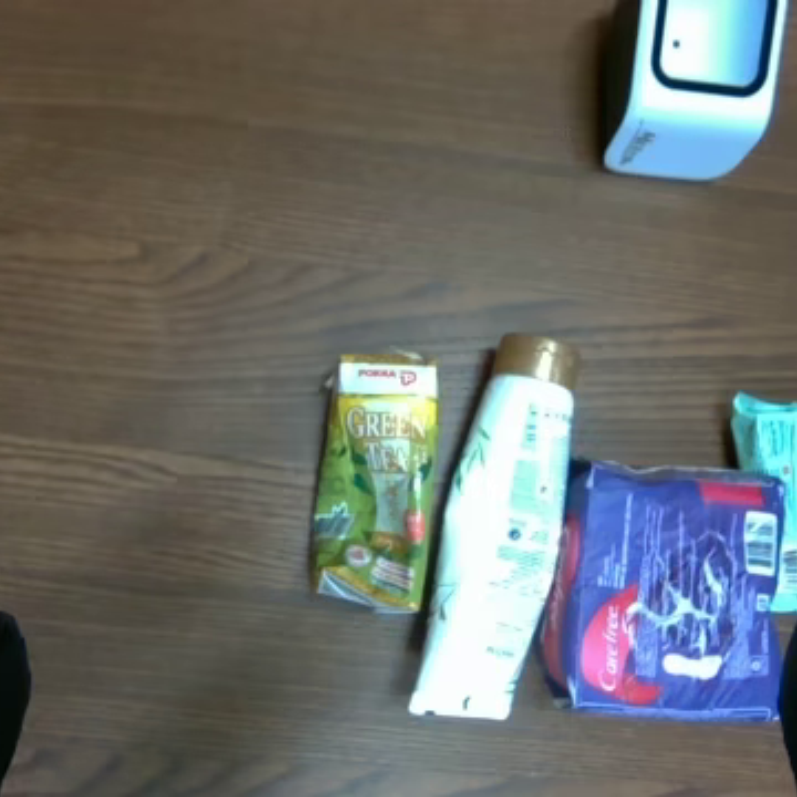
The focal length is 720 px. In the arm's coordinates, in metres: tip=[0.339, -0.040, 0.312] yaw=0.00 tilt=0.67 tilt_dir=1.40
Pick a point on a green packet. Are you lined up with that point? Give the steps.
Green packet: at (381, 423)
Where the gripper would land if lowered straight down: (313, 573)
Gap right in the image ≈ 0.033 m
Gap up in the image ≈ 0.077 m
Image right, in the arm's axes = (cos(yaw), sin(yaw)) = (cos(0.00), sin(0.00)) = (1.000, 0.000)
Image up, in the arm's axes = (-sin(yaw), cos(yaw)) = (0.000, 1.000)
Move = gap right × image right + gap up × image up = 0.033 × (1.000, 0.000) + 0.077 × (0.000, 1.000) = (0.033, 0.077) m
New position = tip + move = (0.339, -0.040) + (0.033, 0.077) = (0.372, 0.037) m
Length of the move = √(0.033² + 0.077²) = 0.084 m
Lined up (within 0.02 m)? 0.084 ≥ 0.02, so no
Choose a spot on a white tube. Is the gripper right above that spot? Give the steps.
White tube: at (501, 534)
Where the gripper would land if lowered straight down: (313, 573)
Gap right in the image ≈ 0.101 m
Gap up in the image ≈ 0.022 m
Image right, in the arm's axes = (cos(yaw), sin(yaw)) = (cos(0.00), sin(0.00)) = (1.000, 0.000)
Image up, in the arm's axes = (-sin(yaw), cos(yaw)) = (0.000, 1.000)
Move = gap right × image right + gap up × image up = 0.101 × (1.000, 0.000) + 0.022 × (0.000, 1.000) = (0.101, 0.022) m
New position = tip + move = (0.339, -0.040) + (0.101, 0.022) = (0.440, -0.018) m
Length of the move = √(0.101² + 0.022²) = 0.103 m
Lined up (within 0.02 m)? 0.103 ≥ 0.02, so no
